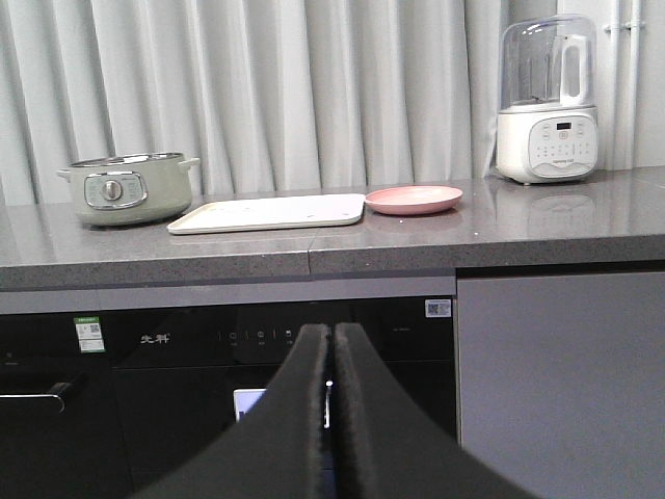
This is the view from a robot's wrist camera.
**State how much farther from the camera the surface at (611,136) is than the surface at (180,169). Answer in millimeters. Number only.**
181

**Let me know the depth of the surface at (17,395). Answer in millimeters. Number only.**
907

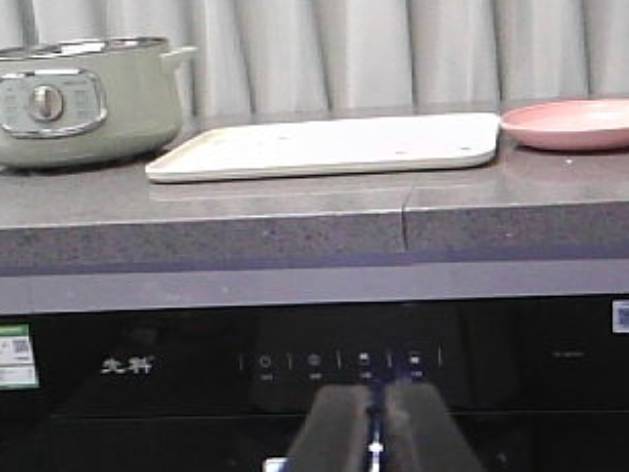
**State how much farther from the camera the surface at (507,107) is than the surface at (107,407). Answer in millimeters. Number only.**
387

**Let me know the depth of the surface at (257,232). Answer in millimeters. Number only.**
923

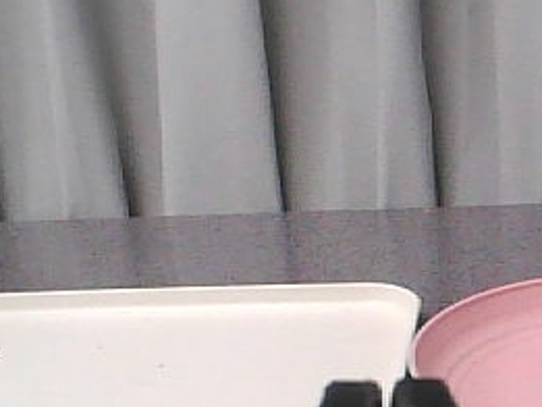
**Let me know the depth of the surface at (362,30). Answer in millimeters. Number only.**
808

